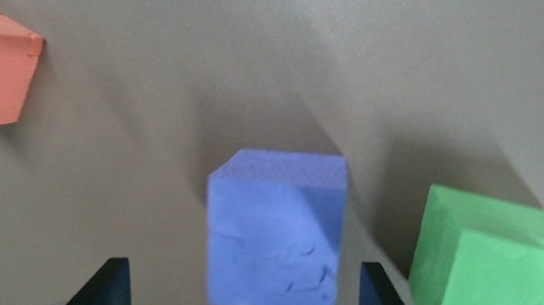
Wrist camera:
If a tool sweeps the purple block @ (276,235) leftward in the camera image, does the purple block @ (276,235) get closer to the green block @ (494,275)?
no
Sweeping sideways from the photo's centre, which direction gets you to the edge without ever passing the green block @ (494,275), right or left?
left
